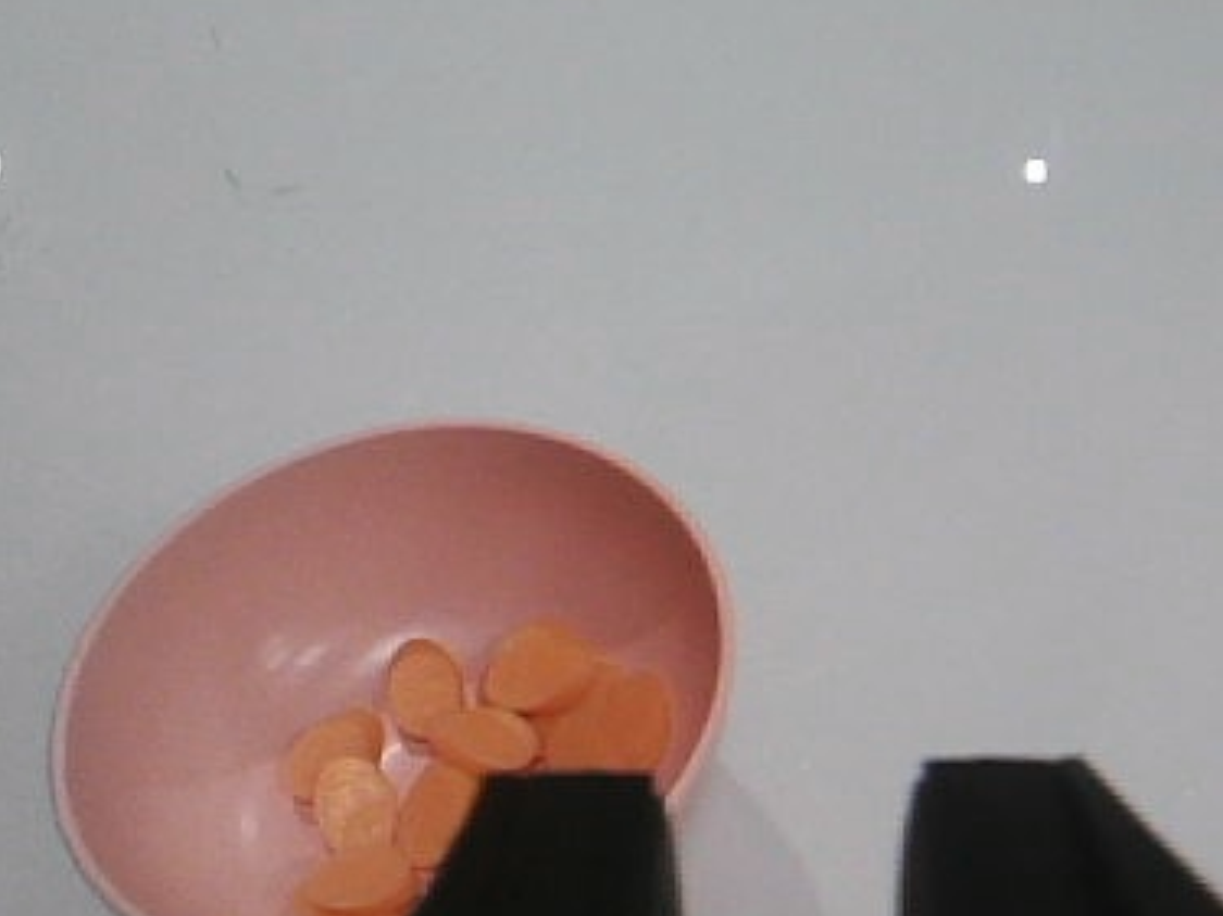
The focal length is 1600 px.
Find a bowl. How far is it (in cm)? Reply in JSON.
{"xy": [259, 620], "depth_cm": 37.5}
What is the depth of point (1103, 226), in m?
0.503
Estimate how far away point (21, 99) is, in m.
0.585
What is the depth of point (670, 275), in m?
0.497
